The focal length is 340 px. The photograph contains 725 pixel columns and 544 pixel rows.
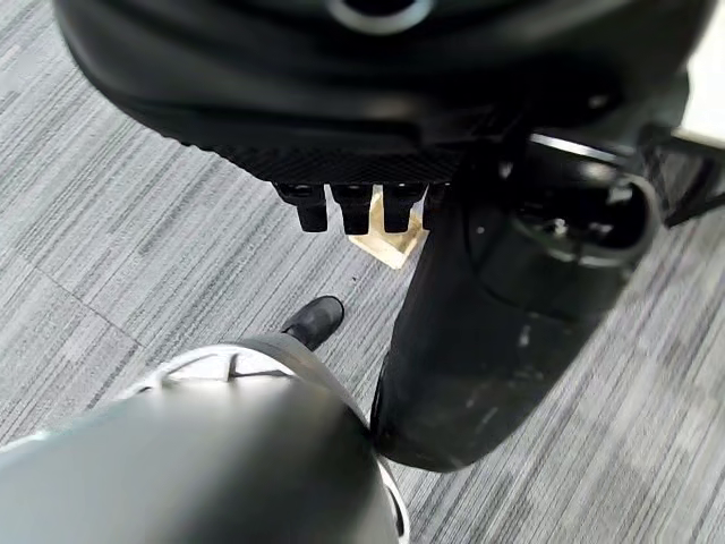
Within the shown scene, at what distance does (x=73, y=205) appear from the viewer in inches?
23.98

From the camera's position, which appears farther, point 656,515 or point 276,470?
point 656,515

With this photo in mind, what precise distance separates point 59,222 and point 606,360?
999 millimetres

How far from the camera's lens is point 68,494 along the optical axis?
0.071 meters

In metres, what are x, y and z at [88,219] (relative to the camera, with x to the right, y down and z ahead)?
(-0.513, -0.116, 0.606)

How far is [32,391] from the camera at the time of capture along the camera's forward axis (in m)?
0.568

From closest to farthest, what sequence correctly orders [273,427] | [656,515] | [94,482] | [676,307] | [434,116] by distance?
1. [434,116]
2. [94,482]
3. [273,427]
4. [656,515]
5. [676,307]

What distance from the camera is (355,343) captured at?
1.940 feet

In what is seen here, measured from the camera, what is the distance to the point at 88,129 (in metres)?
0.632

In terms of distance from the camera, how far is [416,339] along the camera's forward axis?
70mm

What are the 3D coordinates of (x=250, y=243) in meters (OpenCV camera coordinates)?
(-0.227, -0.075, 0.610)

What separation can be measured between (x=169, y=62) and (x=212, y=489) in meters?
0.084

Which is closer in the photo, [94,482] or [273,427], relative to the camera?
[94,482]

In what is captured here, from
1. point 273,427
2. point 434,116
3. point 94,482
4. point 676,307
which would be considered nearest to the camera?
point 434,116

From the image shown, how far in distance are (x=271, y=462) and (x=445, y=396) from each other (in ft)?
0.183

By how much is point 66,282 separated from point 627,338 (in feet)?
3.255

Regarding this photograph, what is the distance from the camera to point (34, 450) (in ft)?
0.297

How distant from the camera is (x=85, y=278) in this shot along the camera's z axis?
0.593 m

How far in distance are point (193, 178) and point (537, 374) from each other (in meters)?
0.703

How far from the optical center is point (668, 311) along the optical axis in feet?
2.077

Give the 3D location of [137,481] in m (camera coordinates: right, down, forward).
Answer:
(-0.055, 0.045, 0.078)

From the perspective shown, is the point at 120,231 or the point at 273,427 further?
the point at 120,231

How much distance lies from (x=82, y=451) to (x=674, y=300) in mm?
833
